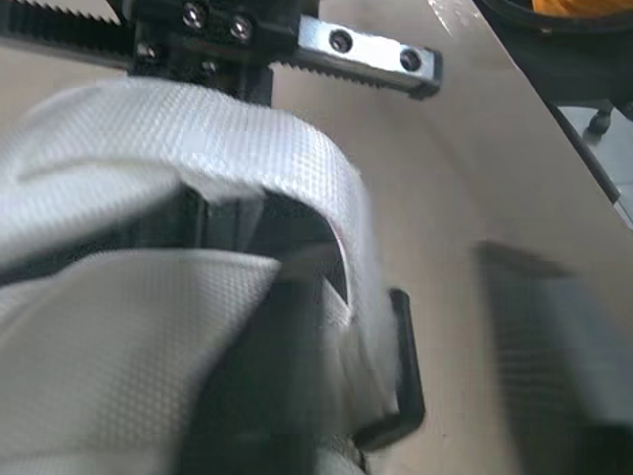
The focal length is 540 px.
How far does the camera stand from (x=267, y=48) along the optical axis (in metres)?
0.13

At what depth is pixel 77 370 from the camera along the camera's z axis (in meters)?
0.09

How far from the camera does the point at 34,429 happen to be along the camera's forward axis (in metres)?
0.09

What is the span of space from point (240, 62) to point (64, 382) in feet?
0.27

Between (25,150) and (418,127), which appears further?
(418,127)

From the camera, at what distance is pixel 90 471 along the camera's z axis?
79 millimetres

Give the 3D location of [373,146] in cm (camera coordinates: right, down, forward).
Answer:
(2.6, -4.0, 23.4)

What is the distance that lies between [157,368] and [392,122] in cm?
18.4

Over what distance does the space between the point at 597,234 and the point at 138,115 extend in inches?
7.84

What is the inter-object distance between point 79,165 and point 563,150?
0.745ft

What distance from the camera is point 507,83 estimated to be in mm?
268

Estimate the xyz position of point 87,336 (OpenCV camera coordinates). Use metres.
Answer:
(-0.037, 0.016, 0.090)

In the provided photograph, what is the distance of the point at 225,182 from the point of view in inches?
2.96

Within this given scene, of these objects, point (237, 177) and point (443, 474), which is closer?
point (237, 177)

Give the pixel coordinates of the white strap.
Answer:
(194,145)

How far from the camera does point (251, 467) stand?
0.07 meters

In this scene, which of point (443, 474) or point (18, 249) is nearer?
point (18, 249)

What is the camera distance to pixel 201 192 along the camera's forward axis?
80 millimetres
